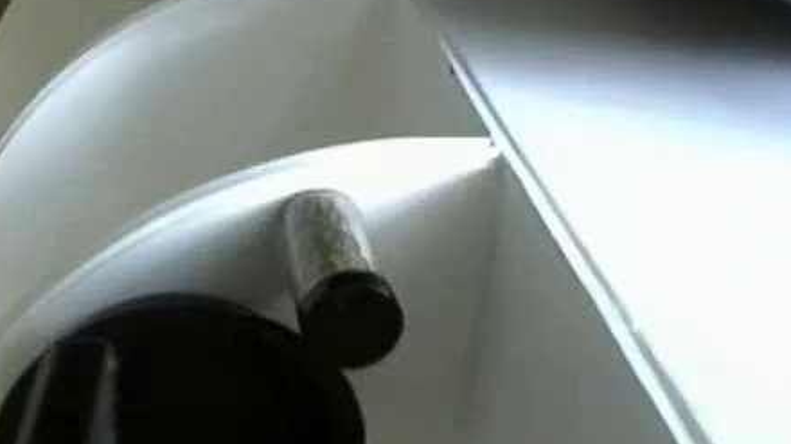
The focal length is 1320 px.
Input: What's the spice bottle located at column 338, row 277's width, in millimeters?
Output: Roughly 38 mm.
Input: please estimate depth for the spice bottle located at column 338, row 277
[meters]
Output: 0.559 m, roughly.
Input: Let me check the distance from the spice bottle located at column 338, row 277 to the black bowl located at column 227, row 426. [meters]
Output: That's roughly 0.161 m.
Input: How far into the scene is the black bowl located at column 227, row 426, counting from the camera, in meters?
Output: Maybe 0.690 m.
